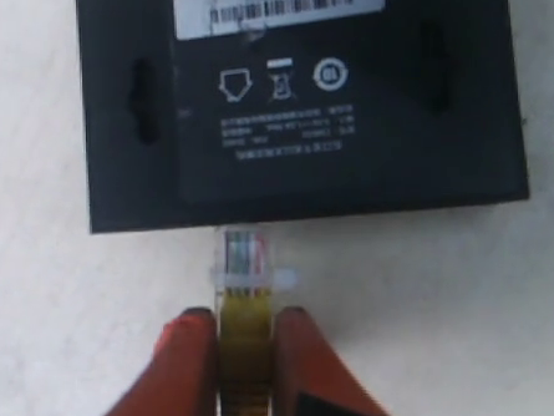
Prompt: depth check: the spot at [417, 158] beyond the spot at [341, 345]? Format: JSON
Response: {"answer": false}

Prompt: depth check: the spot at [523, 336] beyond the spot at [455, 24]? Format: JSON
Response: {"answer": true}

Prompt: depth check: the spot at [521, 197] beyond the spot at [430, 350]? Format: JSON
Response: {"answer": false}

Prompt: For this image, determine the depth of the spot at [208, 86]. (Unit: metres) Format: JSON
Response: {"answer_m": 0.116}

